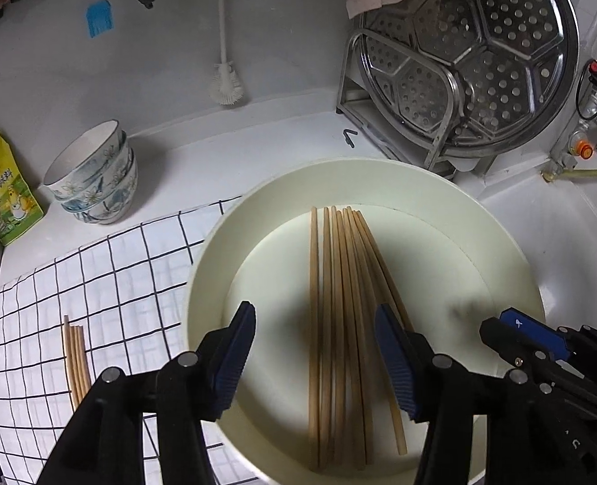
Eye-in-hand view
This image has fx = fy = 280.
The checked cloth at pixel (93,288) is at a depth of 238mm.
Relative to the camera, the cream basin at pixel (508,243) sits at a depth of 203mm.
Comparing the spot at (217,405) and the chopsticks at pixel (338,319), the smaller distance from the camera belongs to the spot at (217,405).
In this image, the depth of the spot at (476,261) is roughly 244mm.
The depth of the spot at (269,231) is 256mm.
